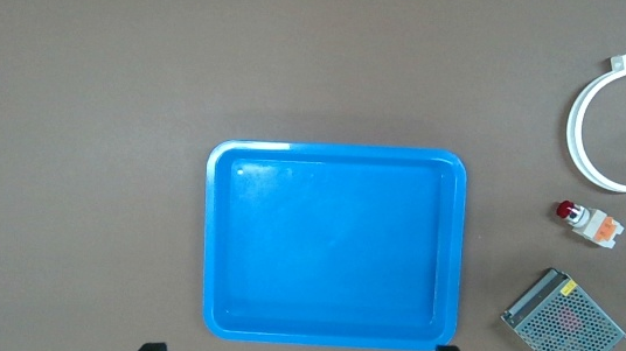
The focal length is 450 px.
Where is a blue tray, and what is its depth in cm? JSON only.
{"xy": [332, 246], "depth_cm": 61.4}
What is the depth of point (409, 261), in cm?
61.5
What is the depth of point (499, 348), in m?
0.622
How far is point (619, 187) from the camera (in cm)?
58.3
